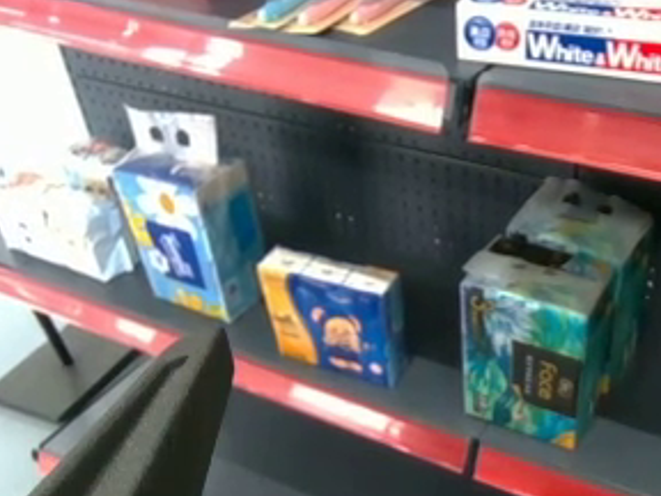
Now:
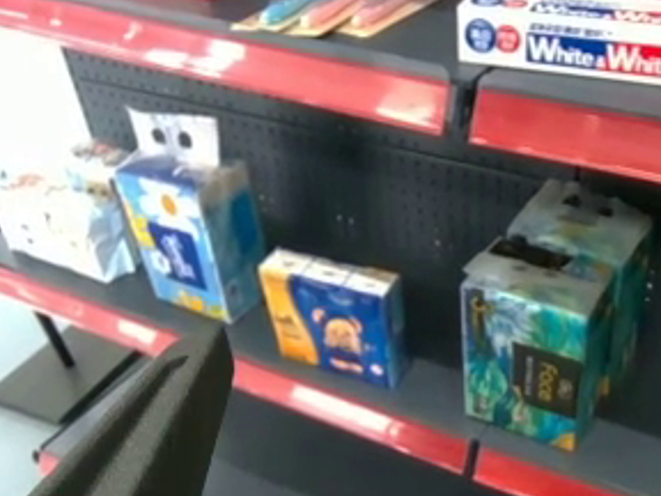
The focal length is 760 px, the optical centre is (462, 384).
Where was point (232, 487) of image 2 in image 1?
[233, 487]
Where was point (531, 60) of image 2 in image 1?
[530, 58]
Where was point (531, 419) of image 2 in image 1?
[530, 417]
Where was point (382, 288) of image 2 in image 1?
[381, 286]
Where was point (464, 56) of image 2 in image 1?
[463, 54]
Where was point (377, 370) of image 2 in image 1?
[376, 369]
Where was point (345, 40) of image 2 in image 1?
[343, 37]
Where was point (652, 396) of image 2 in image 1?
[653, 394]
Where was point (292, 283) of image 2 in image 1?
[291, 282]
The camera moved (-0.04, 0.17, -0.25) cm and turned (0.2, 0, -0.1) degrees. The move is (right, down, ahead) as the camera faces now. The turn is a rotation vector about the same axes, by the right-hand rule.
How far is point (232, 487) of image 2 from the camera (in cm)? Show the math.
In image 1: (233, 487)
Lens distortion: small
Corrected for the turn = (233, 487) rotated by (-0.2, 0, 0.1) degrees = (233, 489)
Parallax in y = 489 − 487 = 2 px, too small to triangulate
Depth ≈ 119.3 cm
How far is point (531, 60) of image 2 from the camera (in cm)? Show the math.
In image 1: (530, 58)
Lens distortion: small
Corrected for the turn = (530, 58) rotated by (-0.2, 0, 0.1) degrees = (530, 61)
Parallax in x = 530 − 531 = -1 px, too small to triangulate
Depth ≈ 56.5 cm
